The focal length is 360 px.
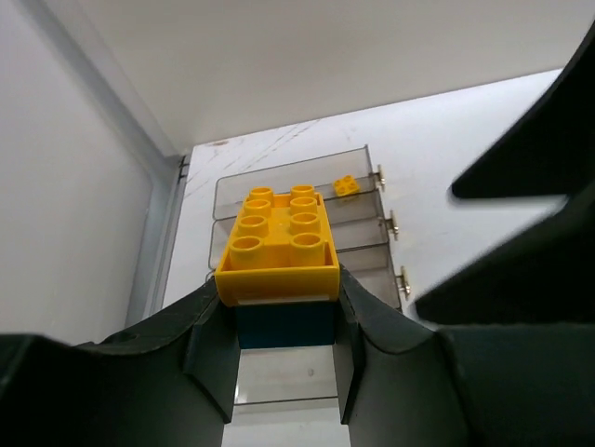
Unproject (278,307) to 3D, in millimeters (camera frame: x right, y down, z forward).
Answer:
(-6, 23, 104)

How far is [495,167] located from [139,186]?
66.0 centimetres

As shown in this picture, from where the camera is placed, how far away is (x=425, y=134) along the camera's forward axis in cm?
57.4

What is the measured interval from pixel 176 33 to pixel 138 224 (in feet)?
1.10

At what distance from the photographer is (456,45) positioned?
0.55 metres

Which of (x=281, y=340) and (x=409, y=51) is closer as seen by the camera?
(x=281, y=340)

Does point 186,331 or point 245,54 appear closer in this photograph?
point 186,331

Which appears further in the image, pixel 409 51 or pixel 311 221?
pixel 409 51

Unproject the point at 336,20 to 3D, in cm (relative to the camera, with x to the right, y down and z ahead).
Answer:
(5.1, -29.5, 51.3)

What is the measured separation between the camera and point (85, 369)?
1.74 inches

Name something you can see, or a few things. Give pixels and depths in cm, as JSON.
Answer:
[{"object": "dark blue brick", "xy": [284, 324], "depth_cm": 10.8}, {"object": "yellow brick", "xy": [279, 240], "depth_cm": 10.5}]

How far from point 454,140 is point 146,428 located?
0.58 m

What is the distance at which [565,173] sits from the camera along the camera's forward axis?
17.4cm

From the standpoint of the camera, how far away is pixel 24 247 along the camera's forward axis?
423 millimetres

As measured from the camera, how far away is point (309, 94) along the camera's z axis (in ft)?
2.01

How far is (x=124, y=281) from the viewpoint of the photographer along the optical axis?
1.969 feet

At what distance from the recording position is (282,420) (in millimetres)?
399

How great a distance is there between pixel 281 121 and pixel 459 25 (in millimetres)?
315
